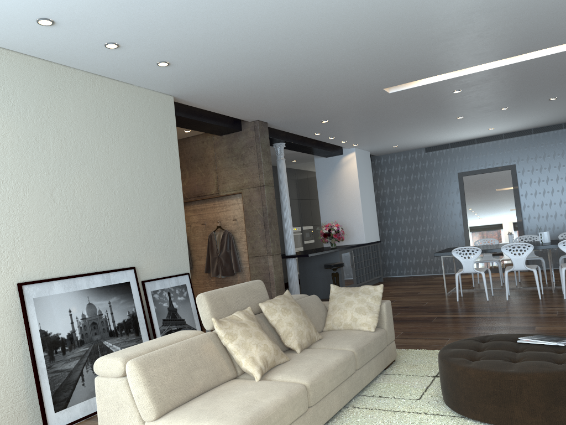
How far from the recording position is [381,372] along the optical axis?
4.26m

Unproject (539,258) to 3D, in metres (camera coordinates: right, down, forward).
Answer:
(4.36, 0.78, 8.35)

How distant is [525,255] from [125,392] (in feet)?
20.3

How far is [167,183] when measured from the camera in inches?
211

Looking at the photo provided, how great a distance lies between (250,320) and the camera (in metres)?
3.49

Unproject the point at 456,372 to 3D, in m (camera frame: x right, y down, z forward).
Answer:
(1.11, 1.02, 3.12)

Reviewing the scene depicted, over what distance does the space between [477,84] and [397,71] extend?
160cm

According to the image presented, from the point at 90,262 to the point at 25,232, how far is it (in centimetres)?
66

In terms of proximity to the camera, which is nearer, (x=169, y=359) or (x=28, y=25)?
(x=169, y=359)

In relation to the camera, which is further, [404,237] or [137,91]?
[404,237]

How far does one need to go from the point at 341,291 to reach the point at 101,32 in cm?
301

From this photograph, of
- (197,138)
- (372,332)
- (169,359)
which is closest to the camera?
(169,359)

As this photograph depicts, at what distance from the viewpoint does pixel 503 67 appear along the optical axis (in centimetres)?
581

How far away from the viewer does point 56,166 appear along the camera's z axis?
419cm

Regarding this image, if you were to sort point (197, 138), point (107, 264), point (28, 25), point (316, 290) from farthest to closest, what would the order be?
point (316, 290)
point (197, 138)
point (107, 264)
point (28, 25)

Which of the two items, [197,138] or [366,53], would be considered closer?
[366,53]

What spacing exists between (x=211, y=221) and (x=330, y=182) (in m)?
3.86

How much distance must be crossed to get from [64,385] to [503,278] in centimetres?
776

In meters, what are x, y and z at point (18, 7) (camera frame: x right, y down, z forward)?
(-1.78, -1.38, 3.30)

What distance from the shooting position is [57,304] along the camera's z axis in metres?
3.98

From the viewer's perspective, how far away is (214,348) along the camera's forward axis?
321 cm

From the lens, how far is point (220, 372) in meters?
3.13

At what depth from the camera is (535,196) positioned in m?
10.4
